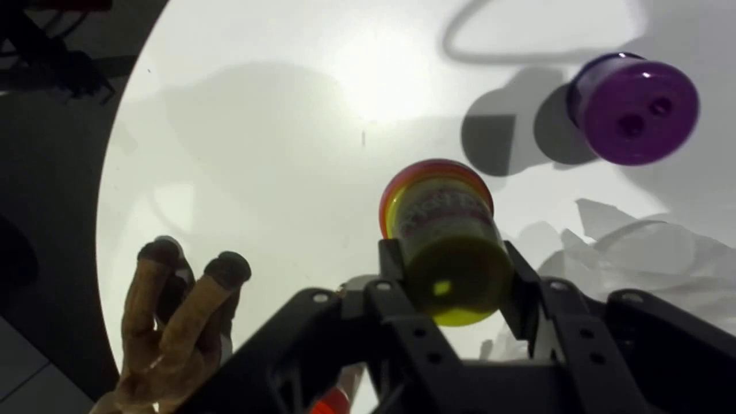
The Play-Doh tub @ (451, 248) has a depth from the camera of 14.4 centimetres.
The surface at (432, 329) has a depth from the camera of 9.8 centimetres.
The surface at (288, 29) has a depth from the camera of 26.9 centimetres.
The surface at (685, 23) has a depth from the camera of 21.4 centimetres.
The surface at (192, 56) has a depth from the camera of 29.5 centimetres.
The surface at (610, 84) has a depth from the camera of 18.2 centimetres.
